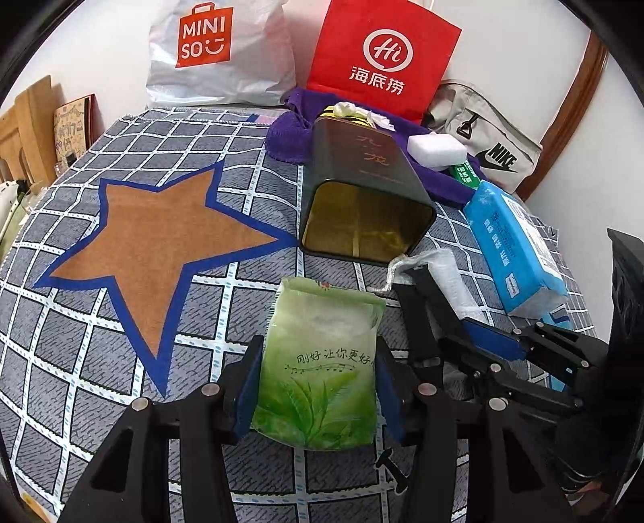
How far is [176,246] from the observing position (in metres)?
0.143

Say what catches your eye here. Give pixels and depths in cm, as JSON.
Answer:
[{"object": "dark tin", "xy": [366, 197], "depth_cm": 13.1}, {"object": "green tissue pack", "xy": [319, 362], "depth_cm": 9.7}]

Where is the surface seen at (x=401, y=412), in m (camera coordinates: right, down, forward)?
(0.026, 0.042, 0.067)

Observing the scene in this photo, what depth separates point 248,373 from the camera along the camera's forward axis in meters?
0.083

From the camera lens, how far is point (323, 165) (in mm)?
132

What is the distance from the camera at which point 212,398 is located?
0.222 feet

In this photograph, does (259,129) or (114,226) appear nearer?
(114,226)

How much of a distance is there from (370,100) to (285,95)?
0.149 m

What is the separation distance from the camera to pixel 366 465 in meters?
0.099

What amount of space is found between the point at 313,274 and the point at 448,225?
0.180 meters

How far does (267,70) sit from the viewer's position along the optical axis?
26.0cm

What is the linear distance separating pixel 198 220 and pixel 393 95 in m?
0.399

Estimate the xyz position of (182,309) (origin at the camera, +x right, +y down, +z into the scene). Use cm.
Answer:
(-7.5, 1.7, 12.2)

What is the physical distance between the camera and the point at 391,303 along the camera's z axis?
16.3 cm

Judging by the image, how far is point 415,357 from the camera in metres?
0.142

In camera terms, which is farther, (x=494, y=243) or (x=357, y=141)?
(x=494, y=243)

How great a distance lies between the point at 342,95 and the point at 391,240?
34.4 centimetres

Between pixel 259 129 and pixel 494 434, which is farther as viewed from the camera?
pixel 259 129
